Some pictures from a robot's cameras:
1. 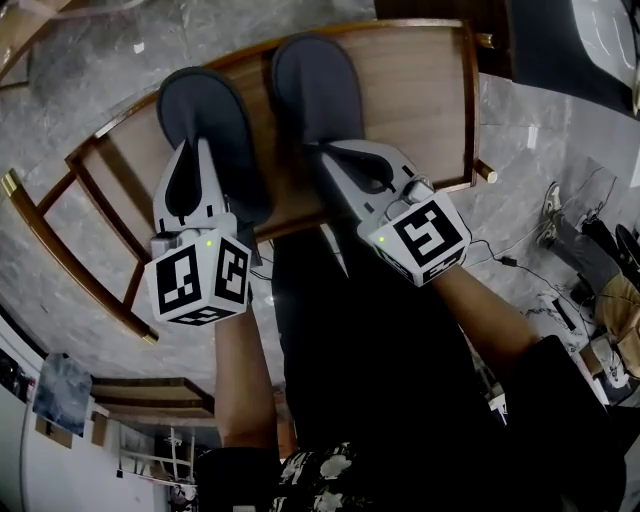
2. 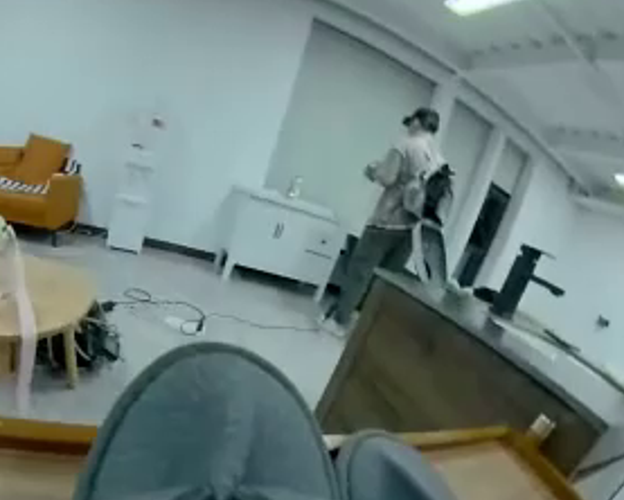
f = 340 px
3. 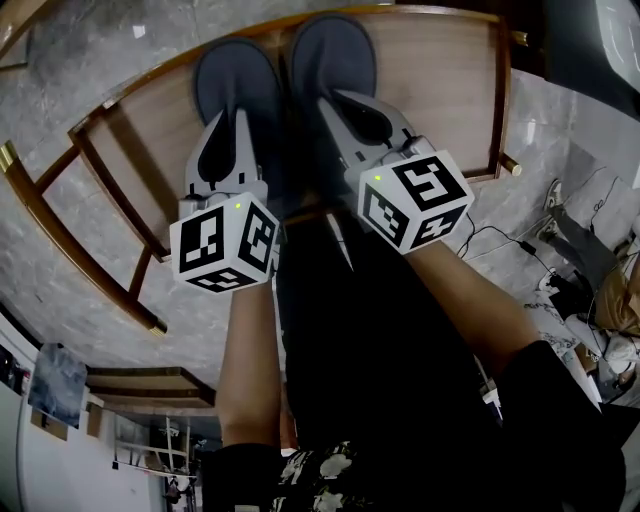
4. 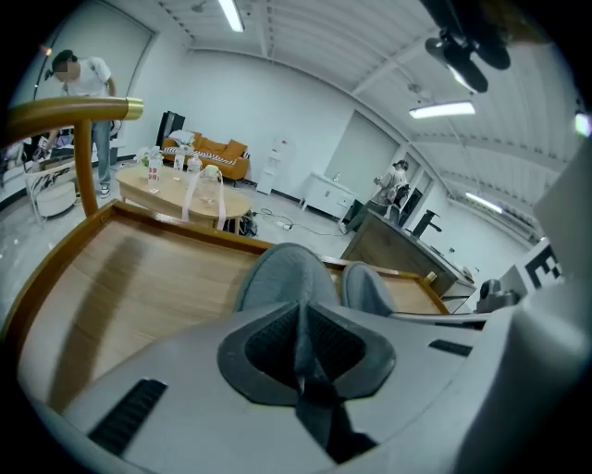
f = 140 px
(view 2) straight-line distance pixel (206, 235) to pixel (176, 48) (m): 1.64
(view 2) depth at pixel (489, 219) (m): 4.56
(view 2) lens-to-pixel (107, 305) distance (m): 1.49
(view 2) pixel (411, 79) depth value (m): 3.60
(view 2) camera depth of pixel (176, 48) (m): 2.60
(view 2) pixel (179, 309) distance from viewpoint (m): 1.85
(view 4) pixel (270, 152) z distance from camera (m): 2.38
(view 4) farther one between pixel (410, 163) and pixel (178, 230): pixel (410, 163)
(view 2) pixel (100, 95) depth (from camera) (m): 2.43
